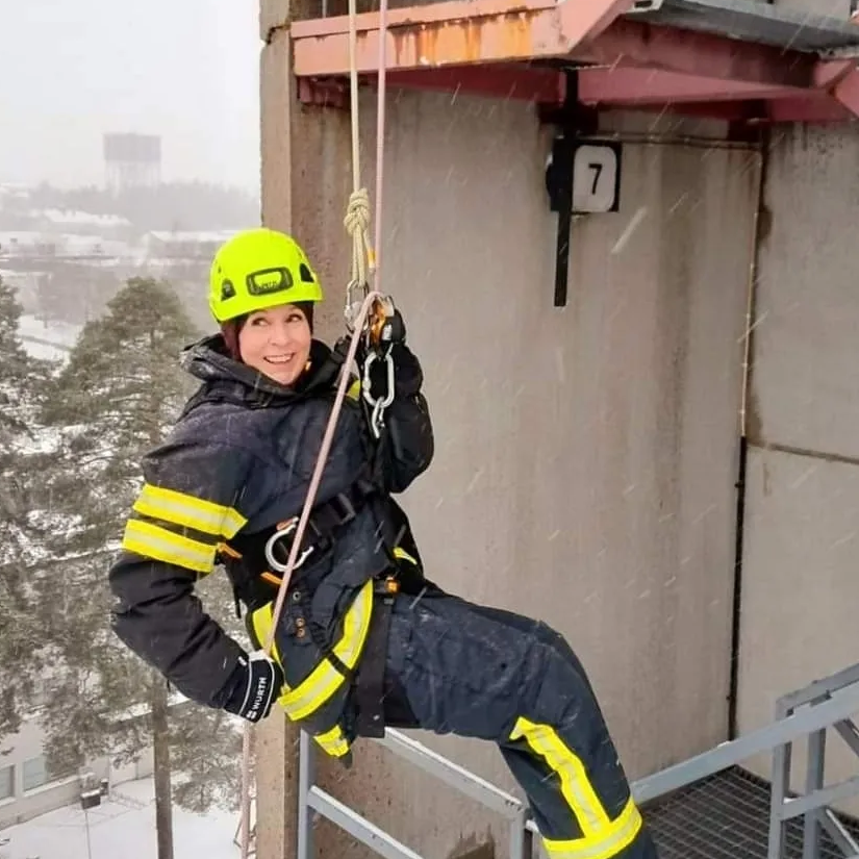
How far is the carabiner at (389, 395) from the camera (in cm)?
255.7
